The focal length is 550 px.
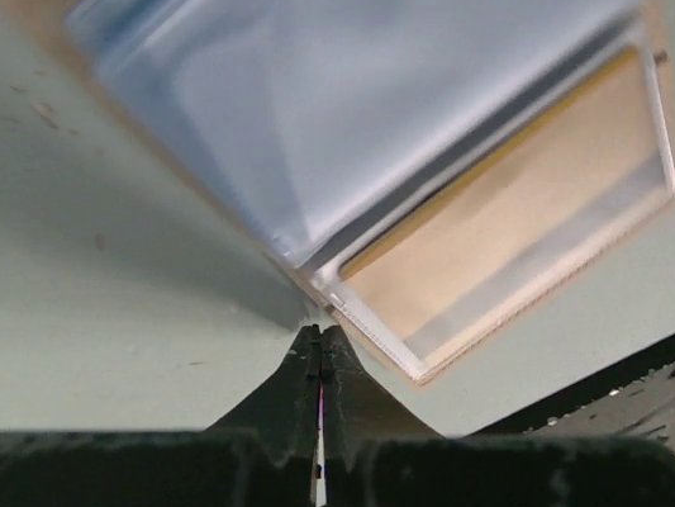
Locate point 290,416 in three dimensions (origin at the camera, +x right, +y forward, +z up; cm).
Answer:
(-0.7, 8.5, -2.6)

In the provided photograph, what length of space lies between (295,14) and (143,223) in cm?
5.2

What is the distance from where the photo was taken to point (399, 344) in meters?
0.166

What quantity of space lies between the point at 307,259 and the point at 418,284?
36 millimetres

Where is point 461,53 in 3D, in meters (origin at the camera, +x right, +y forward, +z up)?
(0.026, 0.115, 0.041)

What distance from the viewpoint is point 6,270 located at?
0.359ft

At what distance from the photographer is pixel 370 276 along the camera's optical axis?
5.64 inches

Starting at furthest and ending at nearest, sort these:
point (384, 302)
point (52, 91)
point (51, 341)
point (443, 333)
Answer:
point (443, 333)
point (384, 302)
point (51, 341)
point (52, 91)

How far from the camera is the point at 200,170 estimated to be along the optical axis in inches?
4.38

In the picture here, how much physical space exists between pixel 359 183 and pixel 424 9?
0.038 metres

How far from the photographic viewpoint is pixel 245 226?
0.123 m

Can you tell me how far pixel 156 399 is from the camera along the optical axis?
0.488ft

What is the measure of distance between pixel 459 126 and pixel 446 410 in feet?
0.404

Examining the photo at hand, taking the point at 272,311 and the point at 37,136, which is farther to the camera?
the point at 272,311

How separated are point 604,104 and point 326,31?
7.6 centimetres

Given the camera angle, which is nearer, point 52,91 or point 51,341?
point 52,91

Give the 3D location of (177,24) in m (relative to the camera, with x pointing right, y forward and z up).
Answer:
(-0.027, 0.093, 0.039)

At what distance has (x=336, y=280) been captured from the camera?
0.140 meters

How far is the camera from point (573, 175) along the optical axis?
0.147 m

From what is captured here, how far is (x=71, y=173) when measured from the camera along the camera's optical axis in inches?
4.02

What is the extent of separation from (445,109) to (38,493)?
109 mm

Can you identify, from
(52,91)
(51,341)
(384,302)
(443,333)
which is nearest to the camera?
(52,91)

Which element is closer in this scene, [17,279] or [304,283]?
[17,279]
